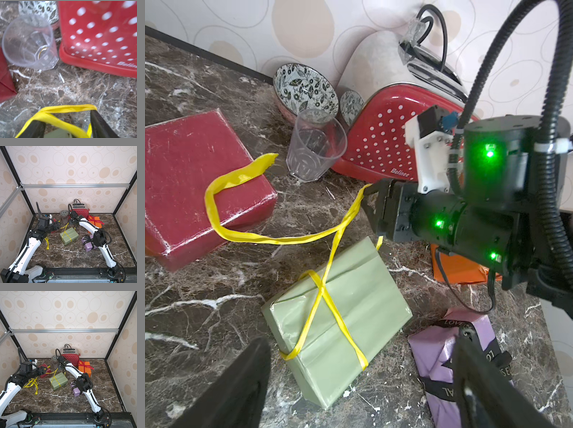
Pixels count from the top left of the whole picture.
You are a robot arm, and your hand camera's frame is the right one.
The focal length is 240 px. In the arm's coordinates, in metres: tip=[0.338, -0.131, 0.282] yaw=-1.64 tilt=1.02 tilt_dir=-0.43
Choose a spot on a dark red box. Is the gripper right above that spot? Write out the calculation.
Dark red box: at (175, 179)
Going straight down, the gripper lands at: (251, 344)
Error right in the image ≈ -0.117 m
Error up in the image ≈ 0.149 m
Image right, in the arm's axes = (cos(yaw), sin(yaw)) = (cos(-1.64), sin(-1.64)) = (-0.069, -0.998)
Image up, in the arm's axes = (-sin(yaw), cos(yaw)) = (0.998, -0.069)
Move = error right × image right + error up × image up = -0.117 × (-0.069, -0.998) + 0.149 × (0.998, -0.069) = (0.157, 0.106) m
Goal = tip + move = (0.338, -0.131) + (0.157, 0.106) = (0.495, -0.025) m
Distance to move = √(0.157² + 0.106²) = 0.189 m
Lined up (within 0.02 m)? 0.189 ≥ 0.02, so no
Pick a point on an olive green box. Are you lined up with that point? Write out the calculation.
Olive green box: at (354, 291)
Going straight down, the gripper lands at: (251, 344)
Error right in the image ≈ 0.111 m
Error up in the image ≈ 0.061 m
Image right, in the arm's axes = (cos(yaw), sin(yaw)) = (cos(-1.64), sin(-1.64)) = (-0.069, -0.998)
Image up, in the arm's axes = (-sin(yaw), cos(yaw)) = (0.998, -0.069)
Move = error right × image right + error up × image up = 0.111 × (-0.069, -0.998) + 0.061 × (0.998, -0.069) = (0.053, -0.115) m
Goal = tip + move = (0.338, -0.131) + (0.053, -0.115) = (0.391, -0.246) m
Distance to move = √(0.053² + (-0.115)²) = 0.127 m
Lined up (within 0.02 m)? 0.127 ≥ 0.02, so no
